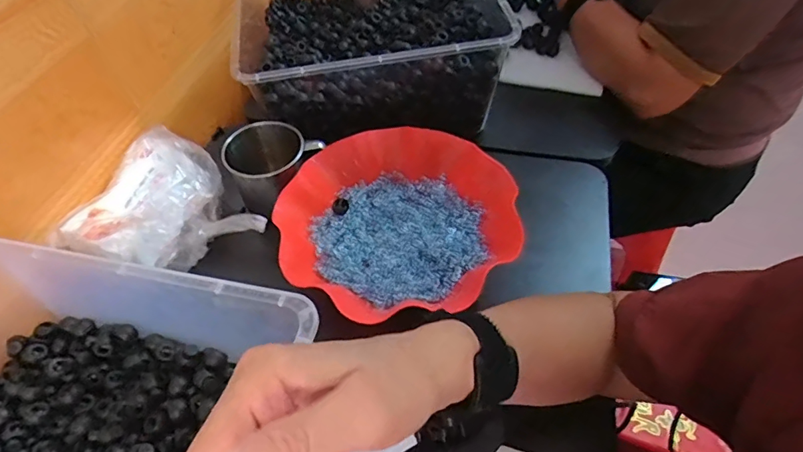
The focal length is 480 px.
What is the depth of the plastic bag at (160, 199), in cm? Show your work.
Opposite edges: (165, 127), (60, 248)
Actual size ≈ 16.1 cm
Size in pixels = √((165 - 60)² + (248 - 127)²) = 160 px
Distance from the camera = focal length · actual size / size in pixels = 480 · 16.1 / 160 = 48.3 cm
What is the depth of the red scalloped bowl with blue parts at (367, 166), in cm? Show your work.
Opposite edges: (274, 224), (522, 224)
Actual size ≈ 24.6 cm
Size in pixels = 522 - 274 = 248 px
Distance from the camera = focal length · actual size / size in pixels = 480 · 24.6 / 248 = 47.6 cm
